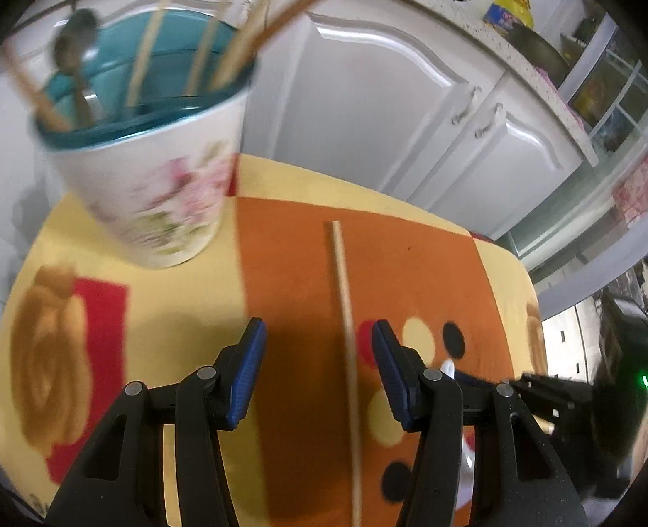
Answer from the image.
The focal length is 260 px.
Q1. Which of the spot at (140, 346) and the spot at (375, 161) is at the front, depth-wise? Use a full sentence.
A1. Of the spot at (140, 346) and the spot at (375, 161), the camera is closer to the spot at (140, 346).

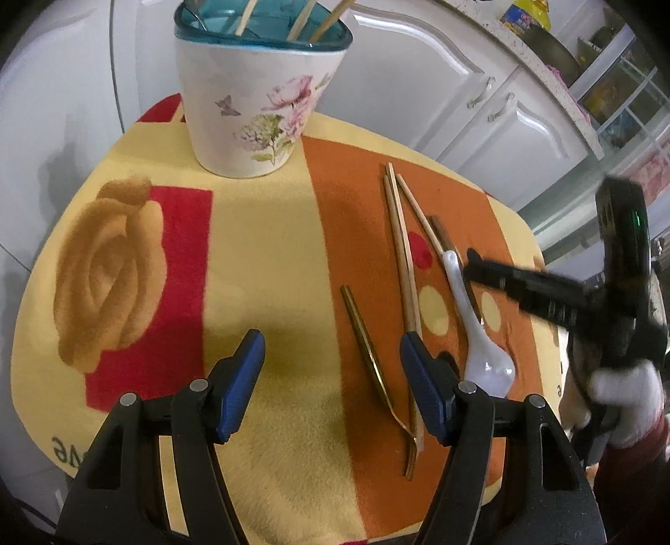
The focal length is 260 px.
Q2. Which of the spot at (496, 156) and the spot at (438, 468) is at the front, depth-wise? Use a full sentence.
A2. Of the spot at (496, 156) and the spot at (438, 468), the camera is closer to the spot at (438, 468).

